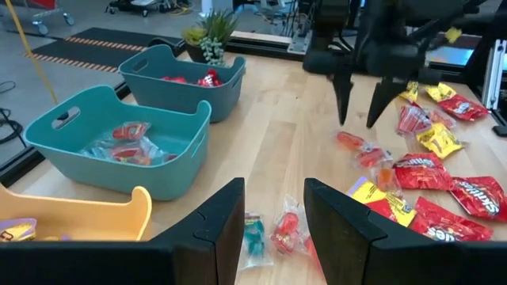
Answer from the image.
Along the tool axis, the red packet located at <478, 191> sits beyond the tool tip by 20 cm.
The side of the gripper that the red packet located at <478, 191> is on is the right.
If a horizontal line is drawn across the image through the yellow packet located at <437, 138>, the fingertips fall below it.
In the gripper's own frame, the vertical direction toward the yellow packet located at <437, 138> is down.
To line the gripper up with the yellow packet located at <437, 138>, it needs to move 28 cm to the right.
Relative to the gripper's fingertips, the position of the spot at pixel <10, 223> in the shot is lower.
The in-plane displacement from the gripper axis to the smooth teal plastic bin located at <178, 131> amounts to 13 cm to the left and 6 cm down.
